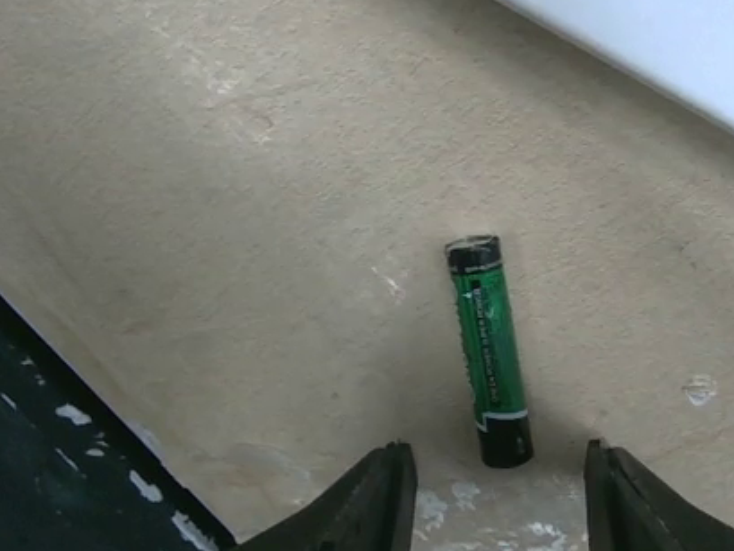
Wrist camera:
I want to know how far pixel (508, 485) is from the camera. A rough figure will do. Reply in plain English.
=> Pixel (508, 485) sits 6in from the camera.
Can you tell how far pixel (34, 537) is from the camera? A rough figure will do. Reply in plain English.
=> Along the camera's viewing axis, pixel (34, 537) is 7in out.
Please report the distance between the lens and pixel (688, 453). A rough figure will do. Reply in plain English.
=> In this image, the depth of pixel (688, 453) is roughly 6in.
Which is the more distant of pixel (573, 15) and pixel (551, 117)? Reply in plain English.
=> In terms of distance to the camera, between pixel (573, 15) and pixel (551, 117) the larger belongs to pixel (551, 117).
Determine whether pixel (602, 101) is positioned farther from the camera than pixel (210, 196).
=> no
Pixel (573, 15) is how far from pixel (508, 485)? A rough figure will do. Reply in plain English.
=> The estimated distance from pixel (573, 15) to pixel (508, 485) is 4in.
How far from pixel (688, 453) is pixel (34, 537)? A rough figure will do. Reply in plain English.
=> Straight-line distance, pixel (34, 537) to pixel (688, 453): 5in.
